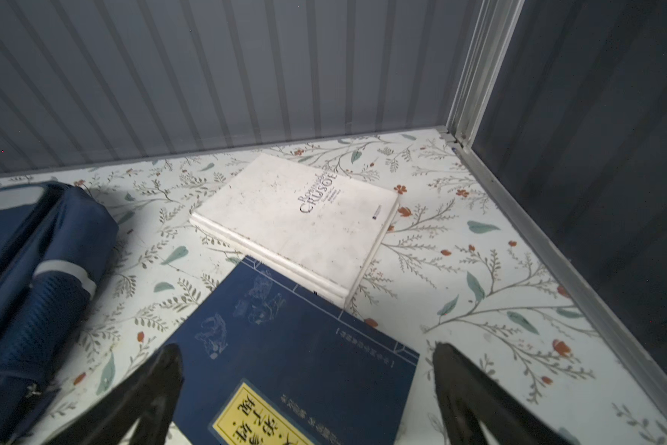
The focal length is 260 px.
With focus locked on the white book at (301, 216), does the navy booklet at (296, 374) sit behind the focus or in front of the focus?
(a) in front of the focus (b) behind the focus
a
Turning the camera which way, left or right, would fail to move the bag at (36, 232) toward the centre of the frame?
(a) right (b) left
a
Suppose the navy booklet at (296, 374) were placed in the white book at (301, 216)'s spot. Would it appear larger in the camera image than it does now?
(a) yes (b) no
b
